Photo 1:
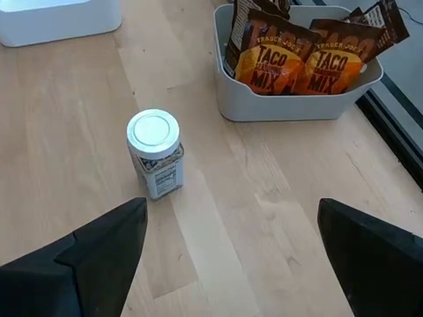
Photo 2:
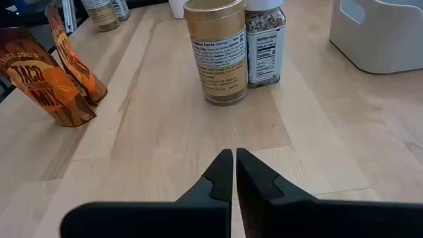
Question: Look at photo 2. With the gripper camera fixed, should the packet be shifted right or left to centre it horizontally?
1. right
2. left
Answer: 1

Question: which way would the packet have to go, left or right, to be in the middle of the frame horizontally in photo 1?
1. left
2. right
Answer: 1

